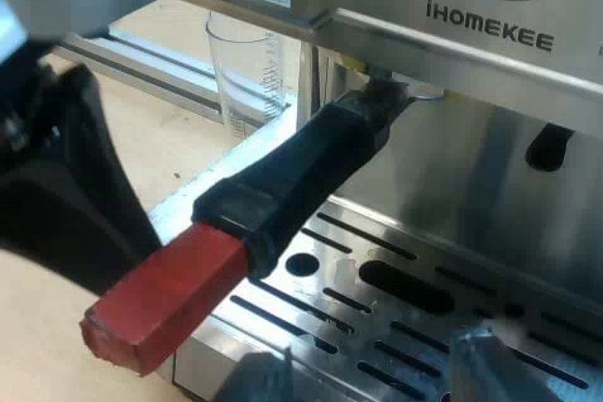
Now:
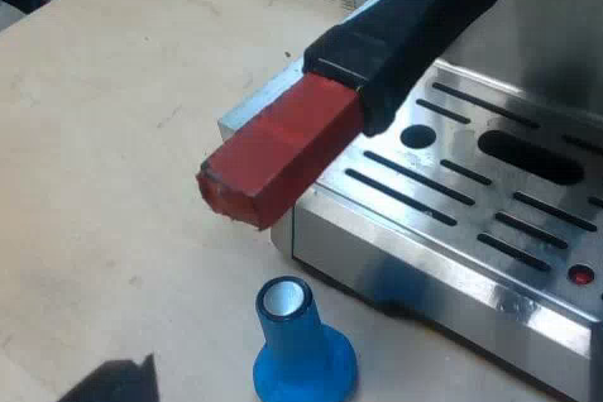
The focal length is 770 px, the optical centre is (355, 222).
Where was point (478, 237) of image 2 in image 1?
[358, 365]
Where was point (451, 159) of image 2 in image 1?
[333, 288]
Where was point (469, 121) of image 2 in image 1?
[350, 251]
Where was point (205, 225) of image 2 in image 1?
[83, 348]
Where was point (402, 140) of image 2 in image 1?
[287, 268]
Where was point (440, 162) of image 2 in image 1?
[323, 290]
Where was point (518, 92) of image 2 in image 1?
[396, 225]
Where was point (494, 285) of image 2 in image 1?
out of view
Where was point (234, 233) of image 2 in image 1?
hidden
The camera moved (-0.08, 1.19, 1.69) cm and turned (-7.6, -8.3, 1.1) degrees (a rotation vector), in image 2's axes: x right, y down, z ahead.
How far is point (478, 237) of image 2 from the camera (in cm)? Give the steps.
Match in image 1: (358, 365)
Lens distortion: small
With the camera's turn undone = (358, 365) rotated by (7.6, 8.3, -1.1) degrees = (471, 261)
Shift in y = 261 - 237 = 24 px
Pixels from centre = 261 - 222 = 39 px
Depth = (focal length * move down - pixels from centre * move ahead) / shift = (770 * 1.19 - 39 * 1.69) / 24 = (916.3 - 65.91) / 24 = 850.39 / 24 = 35.4 cm
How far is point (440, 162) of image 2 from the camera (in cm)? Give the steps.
Match in image 1: (323, 290)
Lens distortion: small
With the camera's turn undone = (323, 290) rotated by (7.6, 8.3, -1.1) degrees = (435, 187)
Shift in y = 187 - 162 = 25 px
Pixels from centre = 187 - 222 = -35 px
Depth = (focal length * move down - pixels from centre * move ahead) / shift = (770 * 1.19 - (-35) * 1.69) / 25 = (916.3 - (-59.15)) / 25 = 975.45 / 25 = 39.0 cm
